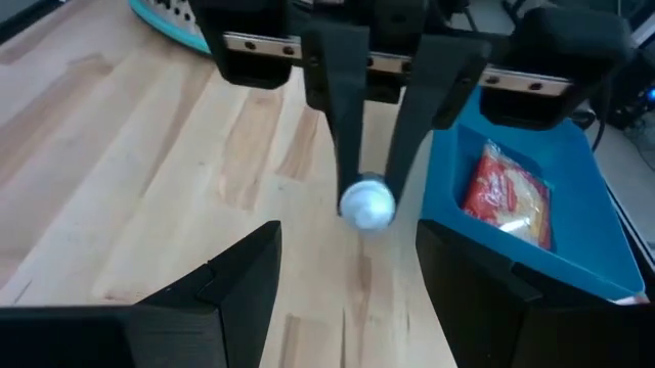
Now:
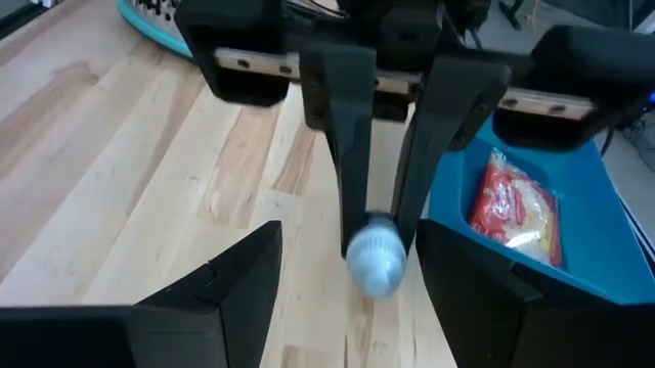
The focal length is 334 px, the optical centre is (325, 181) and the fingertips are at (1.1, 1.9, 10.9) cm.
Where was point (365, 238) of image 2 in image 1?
[358, 186]
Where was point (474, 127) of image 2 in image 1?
[459, 101]
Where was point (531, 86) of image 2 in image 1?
[514, 67]
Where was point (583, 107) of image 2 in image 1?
[559, 83]
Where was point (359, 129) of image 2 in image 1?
[353, 99]
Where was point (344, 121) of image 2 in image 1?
[340, 93]
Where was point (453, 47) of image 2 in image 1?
[440, 28]
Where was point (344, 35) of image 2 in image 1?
[341, 19]
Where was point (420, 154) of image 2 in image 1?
[407, 126]
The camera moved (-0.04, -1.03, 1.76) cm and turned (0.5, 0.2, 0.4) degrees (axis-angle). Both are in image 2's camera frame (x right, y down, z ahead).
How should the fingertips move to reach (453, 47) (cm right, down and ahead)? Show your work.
Match in image 1: (440, 28)
Lens distortion: small
Without the rotation = (440, 28) rotated by (-0.5, -0.2, -0.4) degrees = (437, 31)
Shift in x = 437 - 453 = -16 px
Pixels from centre = 437 - 325 = 112 px
Depth = (focal length · move right - pixels from centre · move ahead) / shift = (334 · (-0.04) - 112 · 1.76) / (-16) = (-13.36 - 197.12) / (-16) = -210.48 / (-16) = 13.2 cm
Right of the camera = (x - centre x) · depth / focal length = (453 - 325) · 13.2 / 334 = 5.1 cm
Down from the camera = (y - centre y) · depth / focal length = (47 - 181) · 13.2 / 334 = -5.3 cm
From the fingertips = (right, down, depth) - fingertips = (5.1, -5.3, 13.2) - (1.1, 1.9, 10.9) = (4.0, -7.2, 2.3) cm
Would the fingertips close on that exact spot? no
